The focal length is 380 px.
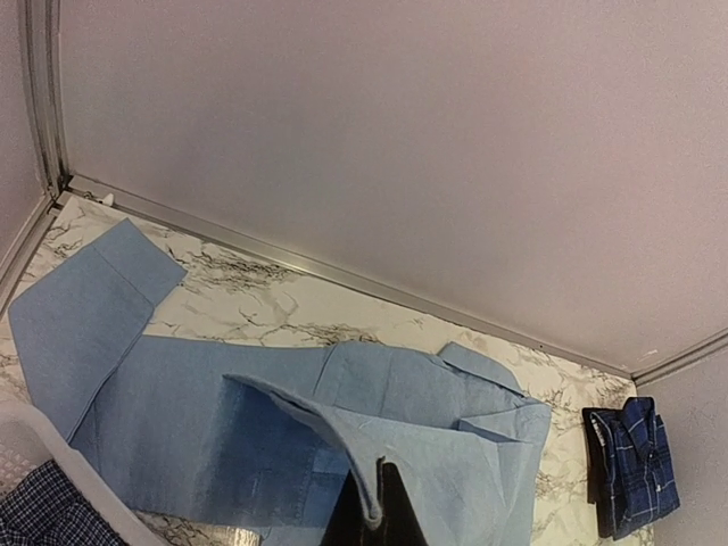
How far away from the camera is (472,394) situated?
493 mm

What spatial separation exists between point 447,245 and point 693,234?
34.6cm

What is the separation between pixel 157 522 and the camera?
0.259 metres

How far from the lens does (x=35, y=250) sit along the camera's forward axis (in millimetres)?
315

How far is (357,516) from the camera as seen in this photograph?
0.066 meters

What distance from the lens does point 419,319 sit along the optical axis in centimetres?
52.1

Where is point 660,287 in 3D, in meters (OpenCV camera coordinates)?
(0.454, 0.010, 0.486)

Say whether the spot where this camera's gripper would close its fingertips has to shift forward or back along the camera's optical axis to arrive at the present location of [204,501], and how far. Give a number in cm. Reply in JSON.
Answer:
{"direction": "forward", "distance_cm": 19.8}

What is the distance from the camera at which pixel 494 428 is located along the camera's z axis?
1.563 feet

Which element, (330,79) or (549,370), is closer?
(330,79)

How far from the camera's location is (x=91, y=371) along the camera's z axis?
0.966 feet

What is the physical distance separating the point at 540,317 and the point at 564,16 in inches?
18.14

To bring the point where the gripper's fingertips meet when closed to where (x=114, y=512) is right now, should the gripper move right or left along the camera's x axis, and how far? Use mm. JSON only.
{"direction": "left", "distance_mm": 168}

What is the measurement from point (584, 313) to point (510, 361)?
149 millimetres

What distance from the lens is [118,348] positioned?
1.048 ft

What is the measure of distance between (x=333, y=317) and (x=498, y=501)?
1.053 ft

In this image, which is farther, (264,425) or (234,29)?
(264,425)

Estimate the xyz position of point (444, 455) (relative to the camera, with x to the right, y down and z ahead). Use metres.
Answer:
(0.086, 0.206, 0.414)

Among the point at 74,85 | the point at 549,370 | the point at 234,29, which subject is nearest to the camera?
the point at 234,29

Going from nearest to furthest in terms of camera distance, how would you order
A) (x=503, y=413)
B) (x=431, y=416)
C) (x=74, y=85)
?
(x=74, y=85) < (x=431, y=416) < (x=503, y=413)

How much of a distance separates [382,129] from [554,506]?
561mm

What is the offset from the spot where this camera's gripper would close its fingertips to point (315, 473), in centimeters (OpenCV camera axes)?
(-5.7, 14.3, 26.1)

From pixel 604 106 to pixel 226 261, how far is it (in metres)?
0.429

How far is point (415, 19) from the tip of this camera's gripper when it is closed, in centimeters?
29.5

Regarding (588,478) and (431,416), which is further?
(588,478)

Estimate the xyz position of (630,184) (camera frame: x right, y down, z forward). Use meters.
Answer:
(0.282, -0.104, 0.343)

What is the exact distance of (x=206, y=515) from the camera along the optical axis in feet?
0.934
